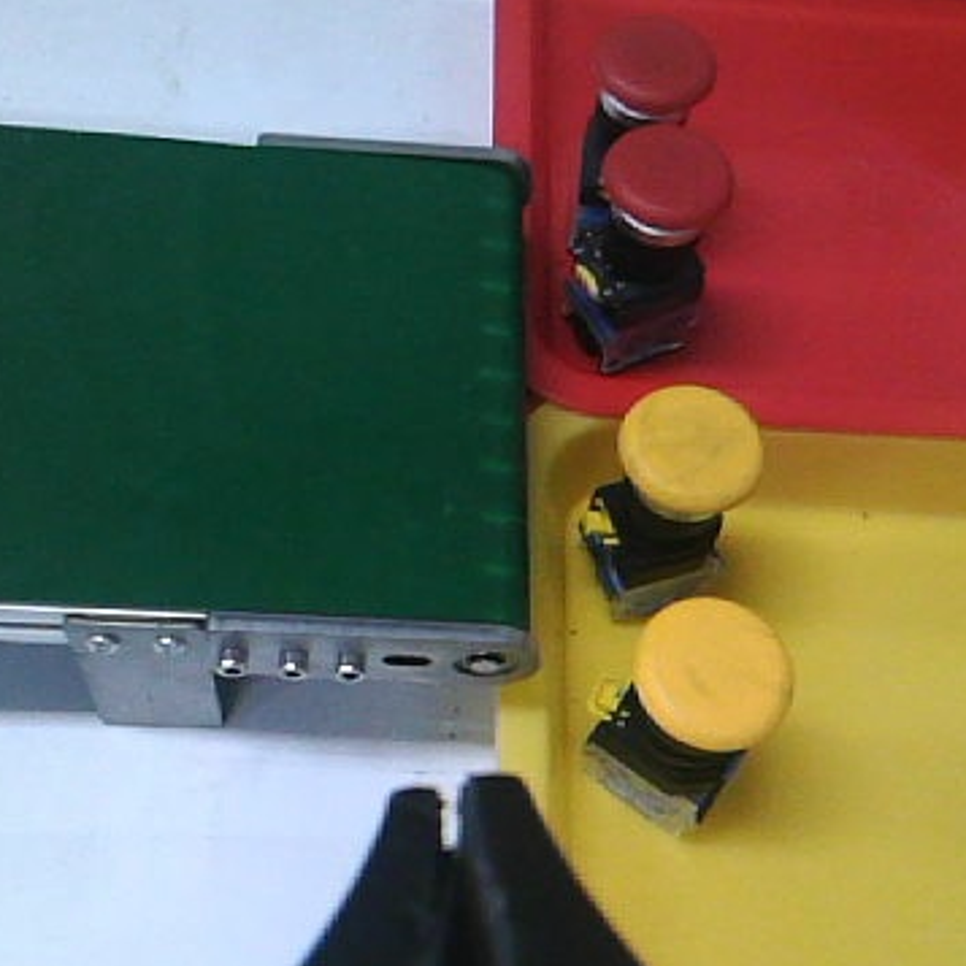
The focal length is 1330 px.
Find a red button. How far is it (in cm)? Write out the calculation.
Position in the image: (653, 60)
Endpoints: (596, 67), (715, 67)
Size in pixels = 715 - 596 = 119 px
Real size: about 3.6 cm
Distance = focal length * real size / size in pixels = 1330 * 3.6 / 119 = 40.2 cm
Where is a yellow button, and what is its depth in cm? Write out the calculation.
Position in the image: (713, 675)
Endpoints: (654, 616), (769, 731)
Size in pixels = sqrt((769 - 654)^2 + (731 - 616)^2) = 163 px
Real size: about 3.7 cm
Distance = focal length * real size / size in pixels = 1330 * 3.7 / 163 = 30.2 cm
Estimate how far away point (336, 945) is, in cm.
8.6
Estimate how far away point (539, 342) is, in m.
0.41
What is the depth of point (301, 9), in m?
0.51
